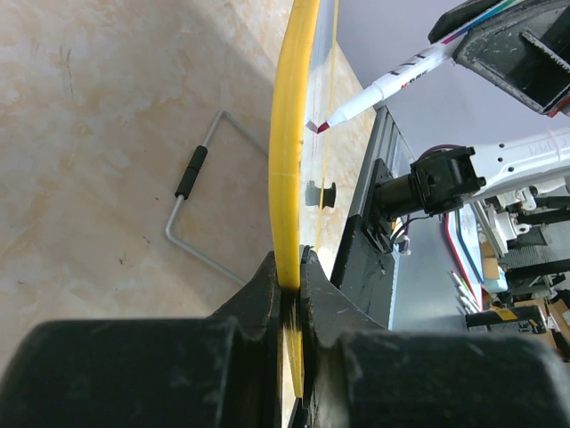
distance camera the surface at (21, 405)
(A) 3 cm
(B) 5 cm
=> (A)
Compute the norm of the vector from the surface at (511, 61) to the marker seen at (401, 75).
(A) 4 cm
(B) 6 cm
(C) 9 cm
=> (B)
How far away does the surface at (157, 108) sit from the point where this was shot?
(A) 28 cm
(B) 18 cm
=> (A)
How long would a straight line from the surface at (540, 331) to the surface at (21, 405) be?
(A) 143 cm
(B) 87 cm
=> (B)
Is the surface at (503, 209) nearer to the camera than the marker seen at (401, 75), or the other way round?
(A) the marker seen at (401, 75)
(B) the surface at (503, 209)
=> (A)
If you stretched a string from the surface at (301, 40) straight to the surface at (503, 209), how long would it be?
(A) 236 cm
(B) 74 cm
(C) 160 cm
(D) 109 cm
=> (C)
